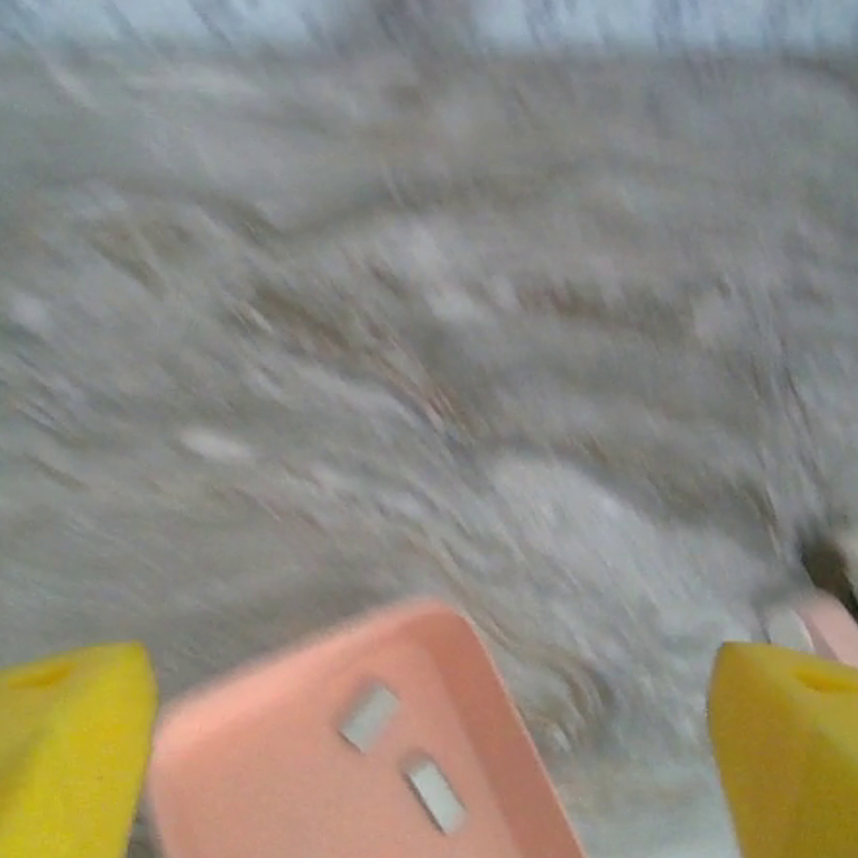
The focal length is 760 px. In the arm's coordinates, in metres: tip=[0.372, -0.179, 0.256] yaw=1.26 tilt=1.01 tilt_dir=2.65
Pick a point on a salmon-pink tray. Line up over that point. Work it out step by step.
Salmon-pink tray: at (275, 787)
Going straight down, the gripper lands at: (263, 795)
Offset right in the image ≈ 0.004 m
Offset up in the image ≈ 0.002 m
Image right, in the arm's axes = (cos(yaw), sin(yaw)) = (cos(1.26), sin(1.26)) = (0.306, 0.952)
Image up, in the arm's axes = (-sin(yaw), cos(yaw)) = (-0.952, 0.306)
Move = offset right × image right + offset up × image up = 0.004 × (0.306, 0.952) + 0.002 × (-0.952, 0.306) = (-0.001, 0.004) m
New position = tip + move = (0.372, -0.179) + (-0.001, 0.004) = (0.371, -0.175) m
Distance to move = √((-0.001)² + 0.004²) = 0.004 m
Lined up to begin with (within 0.02 m)? 0.004 < 0.02, so yes
